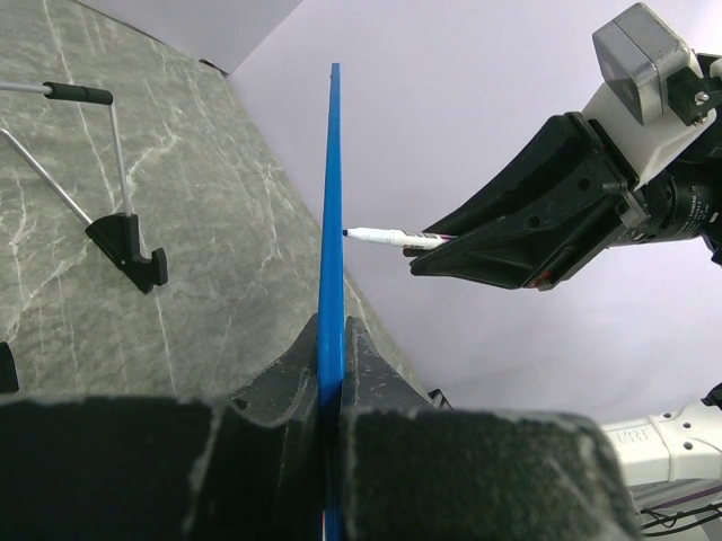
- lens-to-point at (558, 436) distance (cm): 3.4
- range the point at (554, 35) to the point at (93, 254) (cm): 68.6
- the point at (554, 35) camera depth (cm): 65.9
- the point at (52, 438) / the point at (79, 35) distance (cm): 63.4
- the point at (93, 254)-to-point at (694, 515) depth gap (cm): 25.8
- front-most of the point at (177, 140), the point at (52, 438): point at (52, 438)
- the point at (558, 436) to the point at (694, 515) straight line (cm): 80.8
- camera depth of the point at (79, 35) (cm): 50.9
